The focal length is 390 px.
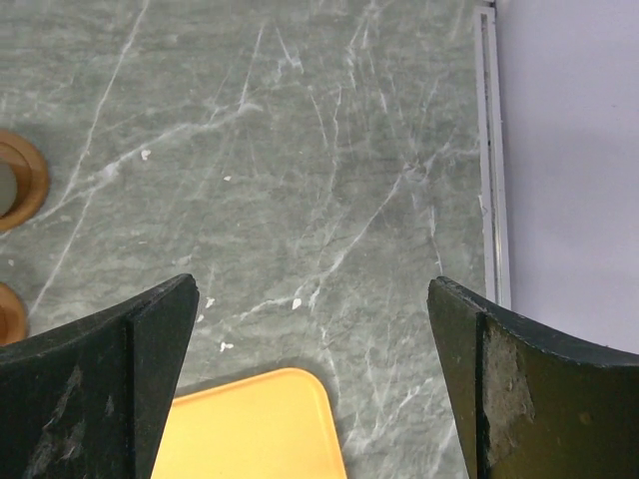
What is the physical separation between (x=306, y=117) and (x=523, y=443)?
359 mm

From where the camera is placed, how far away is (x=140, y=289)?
13.35 inches

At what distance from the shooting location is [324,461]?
0.344 m

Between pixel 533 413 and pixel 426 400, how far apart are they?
32.8 centimetres

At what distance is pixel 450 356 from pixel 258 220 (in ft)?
0.890

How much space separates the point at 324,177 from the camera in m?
0.388

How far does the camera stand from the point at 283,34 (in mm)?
402

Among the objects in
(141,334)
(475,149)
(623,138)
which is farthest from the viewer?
(475,149)

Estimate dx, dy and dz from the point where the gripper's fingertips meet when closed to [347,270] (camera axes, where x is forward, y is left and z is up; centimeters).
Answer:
(22.8, -2.3, -1.6)

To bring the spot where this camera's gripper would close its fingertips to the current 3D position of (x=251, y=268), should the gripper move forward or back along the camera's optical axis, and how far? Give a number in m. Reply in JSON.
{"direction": "forward", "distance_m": 0.211}

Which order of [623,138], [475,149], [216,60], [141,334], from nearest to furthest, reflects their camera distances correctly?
[141,334] → [623,138] → [216,60] → [475,149]

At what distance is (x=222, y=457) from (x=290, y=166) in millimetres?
266

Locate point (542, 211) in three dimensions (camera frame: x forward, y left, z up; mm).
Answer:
(414, -229, 27)

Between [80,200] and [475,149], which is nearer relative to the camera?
[80,200]

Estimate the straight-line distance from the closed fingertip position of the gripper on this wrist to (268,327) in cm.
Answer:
22.2

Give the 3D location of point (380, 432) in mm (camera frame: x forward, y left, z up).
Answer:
(360, -50, -181)

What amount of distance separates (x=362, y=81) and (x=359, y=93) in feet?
0.048

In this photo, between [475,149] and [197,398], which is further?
[475,149]

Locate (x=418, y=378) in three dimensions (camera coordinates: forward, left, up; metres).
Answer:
(0.375, -0.088, -0.136)

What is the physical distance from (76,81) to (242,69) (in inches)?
5.93

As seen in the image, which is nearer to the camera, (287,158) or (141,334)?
(141,334)

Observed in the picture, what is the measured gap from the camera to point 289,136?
38.7 centimetres

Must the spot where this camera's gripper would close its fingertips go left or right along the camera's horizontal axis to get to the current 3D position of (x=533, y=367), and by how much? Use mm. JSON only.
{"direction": "right", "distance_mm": 43}

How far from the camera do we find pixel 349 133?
0.400 meters

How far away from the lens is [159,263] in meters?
0.346

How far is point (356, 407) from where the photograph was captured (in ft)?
1.179

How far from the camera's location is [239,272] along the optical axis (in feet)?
1.173
